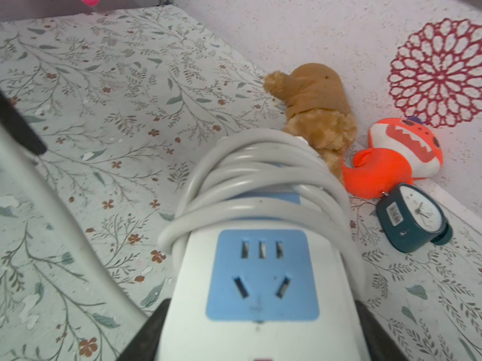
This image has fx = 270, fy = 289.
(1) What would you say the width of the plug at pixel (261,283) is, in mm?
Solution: I'd say 31 mm.
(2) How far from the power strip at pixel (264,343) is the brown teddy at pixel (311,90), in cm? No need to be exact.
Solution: They're about 42 cm apart.
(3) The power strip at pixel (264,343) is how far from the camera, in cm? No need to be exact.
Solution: I'd say 7 cm.
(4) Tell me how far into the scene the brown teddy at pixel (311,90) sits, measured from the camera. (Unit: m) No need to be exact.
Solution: 0.45 m or so.
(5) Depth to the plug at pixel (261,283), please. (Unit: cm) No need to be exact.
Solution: Its depth is about 8 cm.
